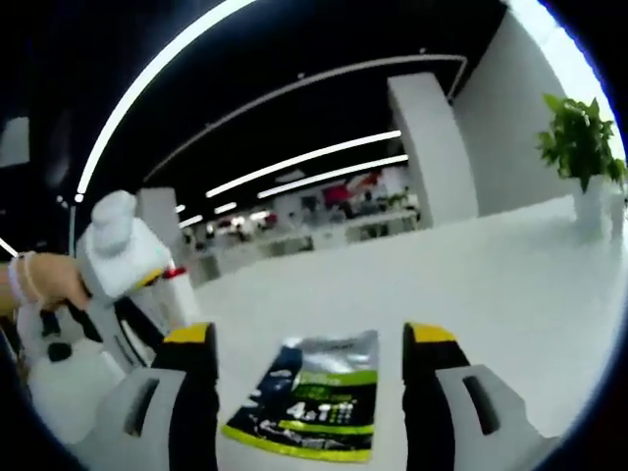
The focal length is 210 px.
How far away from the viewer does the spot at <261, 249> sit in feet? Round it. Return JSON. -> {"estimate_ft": 9}
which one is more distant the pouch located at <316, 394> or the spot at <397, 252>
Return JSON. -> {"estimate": "spot at <397, 252>"}
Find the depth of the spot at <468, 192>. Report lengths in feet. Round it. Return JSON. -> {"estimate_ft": 7}
